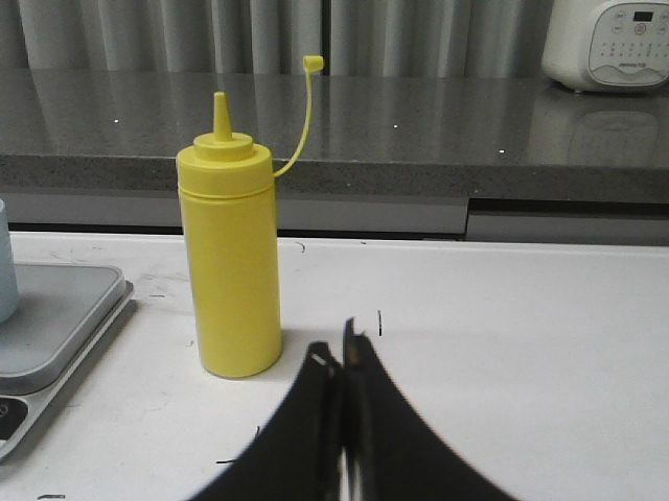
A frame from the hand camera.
From the camera, how far is the seasoning bottle at 230,262? Answer in cm. Just the number.
Answer: 33.5
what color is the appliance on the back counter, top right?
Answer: white
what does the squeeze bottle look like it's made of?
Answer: plastic
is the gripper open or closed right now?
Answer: looks closed
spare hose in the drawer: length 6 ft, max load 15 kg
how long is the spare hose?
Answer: 6 ft
Estimate depth: pixel 107,66. Answer in cm. Just the number.
Answer: 114.7
